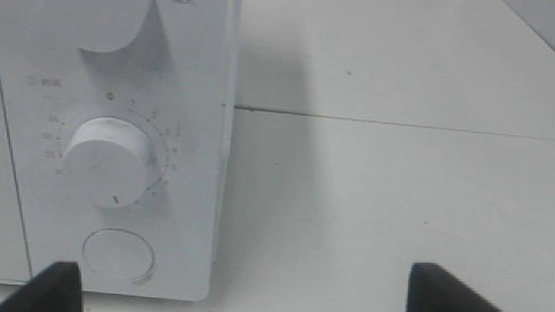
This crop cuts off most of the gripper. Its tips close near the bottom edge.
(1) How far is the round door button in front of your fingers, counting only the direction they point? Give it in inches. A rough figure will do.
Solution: around 6 inches
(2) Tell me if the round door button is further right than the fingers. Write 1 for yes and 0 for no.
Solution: 0
